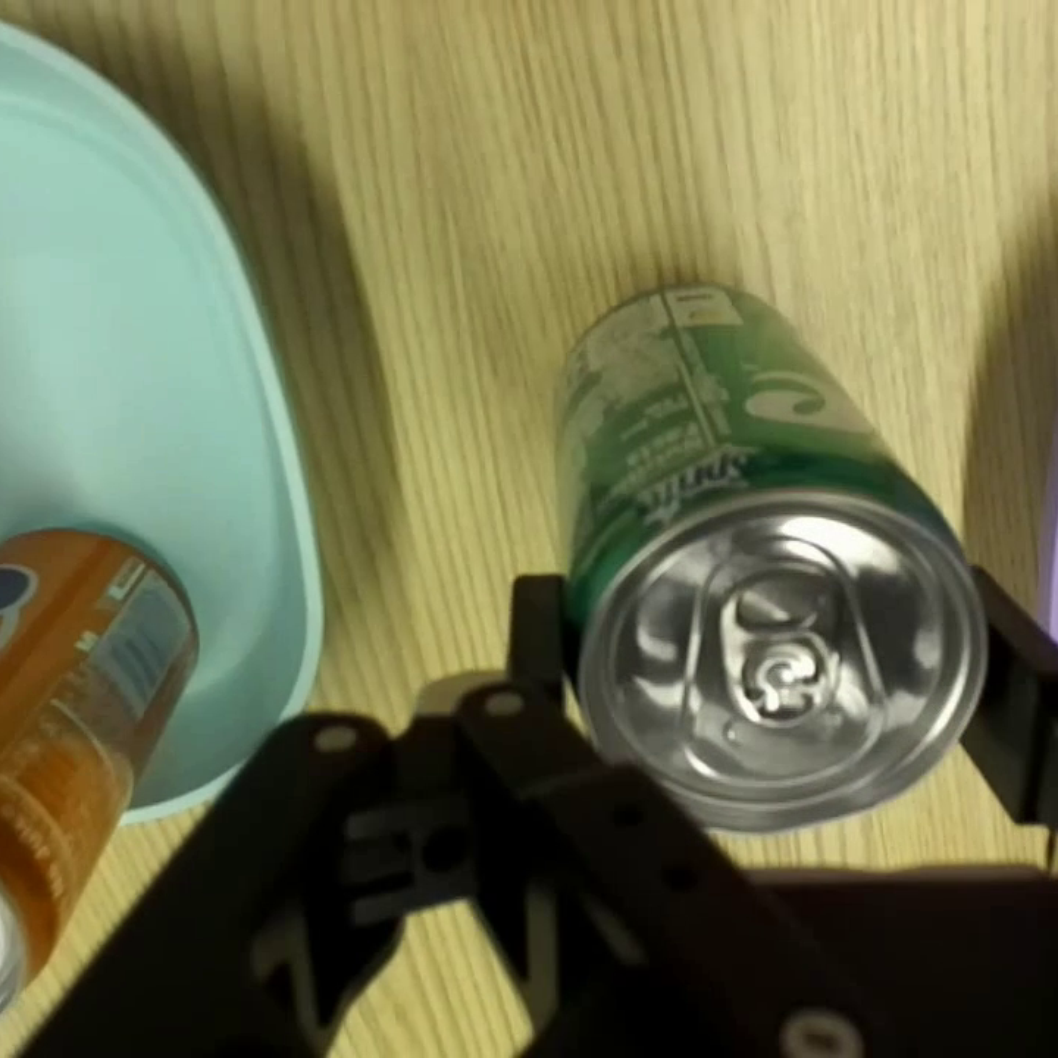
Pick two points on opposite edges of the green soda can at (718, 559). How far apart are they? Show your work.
Actual size ≈ 5.2 cm
Endpoints: (564, 578), (954, 532)
Size in the image = √((954 - 564)² + (578 - 532)²) = 393 px
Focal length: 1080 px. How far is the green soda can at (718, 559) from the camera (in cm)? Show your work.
Depth = focal length · actual size / size in the image = 1080 · 5.2 / 393 = 14.3 cm
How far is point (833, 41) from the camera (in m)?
0.224
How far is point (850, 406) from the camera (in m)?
0.164
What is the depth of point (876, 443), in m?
0.153
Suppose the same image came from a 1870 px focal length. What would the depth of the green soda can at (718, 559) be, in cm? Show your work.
Depth = focal length · actual size / size in the image = 1870 · 5.2 / 393 = 24.7 cm
